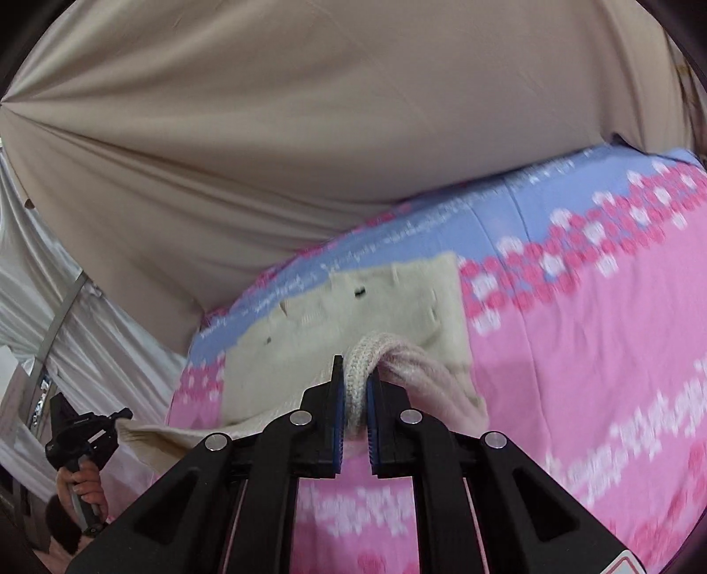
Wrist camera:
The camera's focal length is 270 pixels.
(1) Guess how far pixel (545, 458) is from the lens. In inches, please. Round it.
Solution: around 6 in
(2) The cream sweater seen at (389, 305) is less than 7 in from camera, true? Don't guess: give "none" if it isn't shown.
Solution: no
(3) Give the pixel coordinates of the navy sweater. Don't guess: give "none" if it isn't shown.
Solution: none
